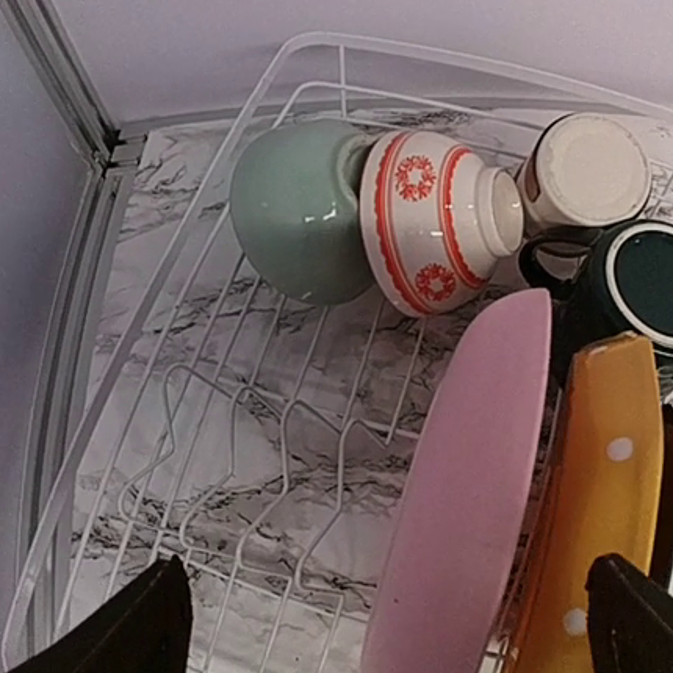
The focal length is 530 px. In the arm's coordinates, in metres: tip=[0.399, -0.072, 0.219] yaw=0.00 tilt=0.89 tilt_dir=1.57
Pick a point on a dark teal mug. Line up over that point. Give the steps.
Dark teal mug: at (648, 279)
Spot straight below the gripper: (387, 588)
Error right in the image: about 0.128 m
Error up in the image: about 0.127 m
Image right, in the arm's axes = (cos(yaw), sin(yaw)) = (cos(0.00), sin(0.00)) = (1.000, 0.000)
Image up, in the arm's axes = (-sin(yaw), cos(yaw)) = (0.000, 1.000)
Move = error right * image right + error up * image up = 0.128 * (1.000, 0.000) + 0.127 * (0.000, 1.000) = (0.128, 0.127) m
Goal = tip + move = (0.399, -0.072) + (0.128, 0.127) = (0.527, 0.055) m
Length of the move = sqrt(0.128^2 + 0.127^2) = 0.180 m
Lined up before the move (within 0.02 m)? 0.180 >= 0.02, so no
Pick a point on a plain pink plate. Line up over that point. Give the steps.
Plain pink plate: at (446, 568)
Spot straight below the gripper: (387, 588)
Error right in the image: about 0.013 m
Error up in the image: about 0.005 m
Image right, in the arm's axes = (cos(yaw), sin(yaw)) = (cos(0.00), sin(0.00)) = (1.000, 0.000)
Image up, in the arm's axes = (-sin(yaw), cos(yaw)) = (0.000, 1.000)
Move = error right * image right + error up * image up = 0.013 * (1.000, 0.000) + 0.005 * (0.000, 1.000) = (0.013, 0.005) m
Goal = tip + move = (0.399, -0.072) + (0.013, 0.005) = (0.412, -0.067) m
Length of the move = sqrt(0.013^2 + 0.005^2) = 0.014 m
Lined up before the move (within 0.02 m)? 0.014 < 0.02, so yes
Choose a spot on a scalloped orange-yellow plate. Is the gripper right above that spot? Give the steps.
Scalloped orange-yellow plate: at (600, 501)
Spot straight below the gripper: (387, 588)
Error right in the image: about 0.053 m
Error up in the image: about 0.018 m
Image right, in the arm's axes = (cos(yaw), sin(yaw)) = (cos(0.00), sin(0.00)) = (1.000, 0.000)
Image up, in the arm's axes = (-sin(yaw), cos(yaw)) = (0.000, 1.000)
Move = error right * image right + error up * image up = 0.053 * (1.000, 0.000) + 0.018 * (0.000, 1.000) = (0.053, 0.018) m
Goal = tip + move = (0.399, -0.072) + (0.053, 0.018) = (0.452, -0.054) m
Length of the move = sqrt(0.053^2 + 0.018^2) = 0.056 m
Lined up (within 0.02 m)? 0.056 >= 0.02, so no
